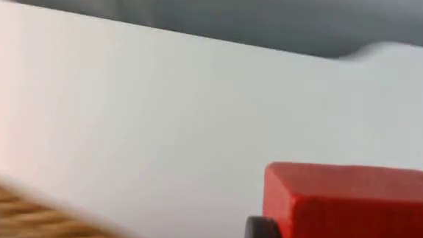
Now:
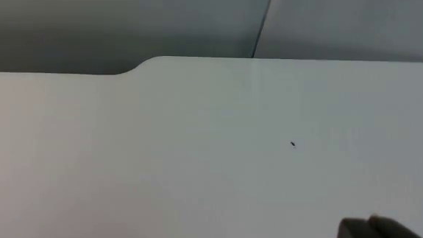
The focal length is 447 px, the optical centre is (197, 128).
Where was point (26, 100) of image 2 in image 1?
[239, 70]
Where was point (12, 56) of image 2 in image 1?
[217, 10]
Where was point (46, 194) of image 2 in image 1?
[254, 191]
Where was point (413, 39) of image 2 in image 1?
out of view
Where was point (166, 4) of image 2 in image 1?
out of view
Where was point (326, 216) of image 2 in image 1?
out of view
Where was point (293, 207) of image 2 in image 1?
out of view
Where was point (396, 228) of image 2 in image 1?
on the gripper
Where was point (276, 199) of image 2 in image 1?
out of view
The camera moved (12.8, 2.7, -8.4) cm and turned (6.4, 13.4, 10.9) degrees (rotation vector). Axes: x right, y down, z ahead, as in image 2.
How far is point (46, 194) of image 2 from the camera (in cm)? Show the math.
In image 1: (254, 191)
Lens distortion: small
Without the rotation = (254, 191) rotated by (-6.4, -13.4, -10.9) degrees = (166, 240)
Shift in x = 166 - 46 = 120 px
Pixels from centre = 166 - 197 = -31 px
Depth = (focal length * move right - pixels from centre * move ahead) / shift = (447 * 12.8 - (-31) * (-8.4)) / 120 = (5721.6 - 260.4) / 120 = 5461.2 / 120 = 45.5 cm
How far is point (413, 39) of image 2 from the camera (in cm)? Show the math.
In image 1: out of view, so can't triangulate
Estimated depth ~ 57.7 cm
